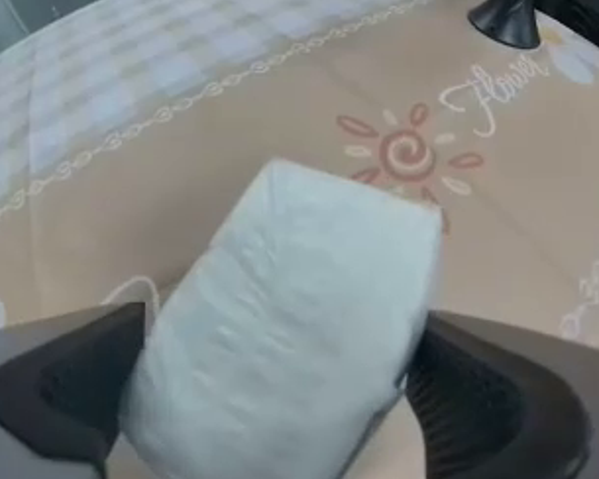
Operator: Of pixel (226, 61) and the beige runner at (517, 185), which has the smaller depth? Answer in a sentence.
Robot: The beige runner at (517, 185) is closer to the camera.
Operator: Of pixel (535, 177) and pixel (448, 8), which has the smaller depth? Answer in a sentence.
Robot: Pixel (535, 177) is closer to the camera.
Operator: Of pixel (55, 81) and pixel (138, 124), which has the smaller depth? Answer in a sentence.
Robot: Pixel (138, 124) is closer to the camera.
